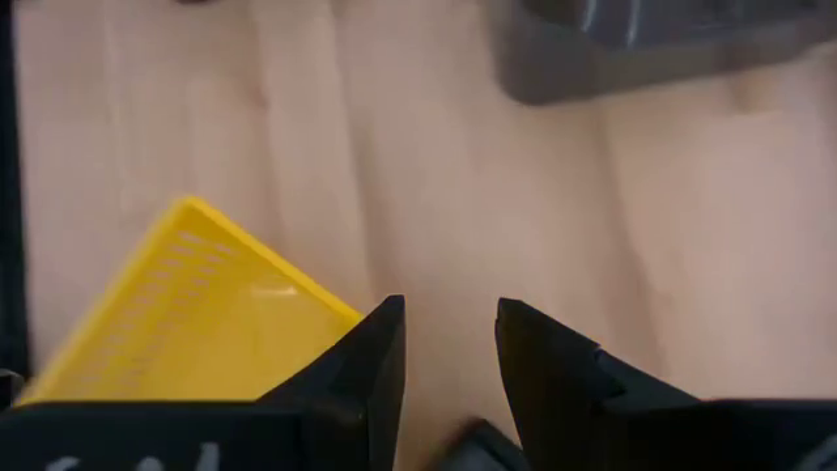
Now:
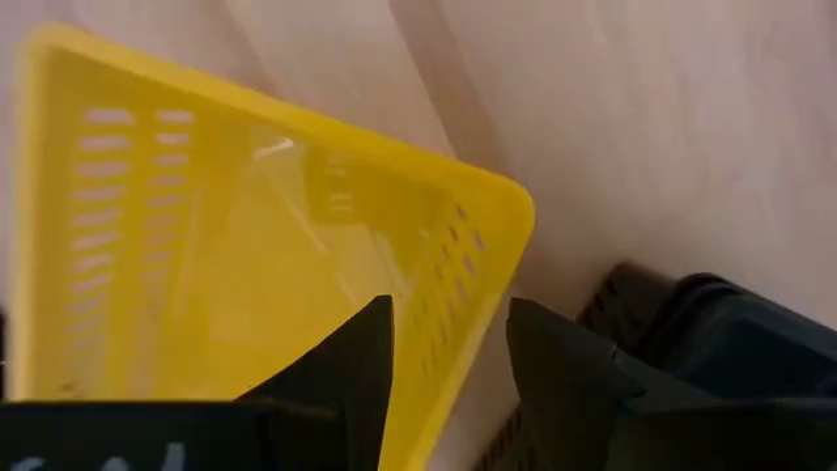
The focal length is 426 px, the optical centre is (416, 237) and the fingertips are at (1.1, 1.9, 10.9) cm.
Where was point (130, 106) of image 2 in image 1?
[206, 238]
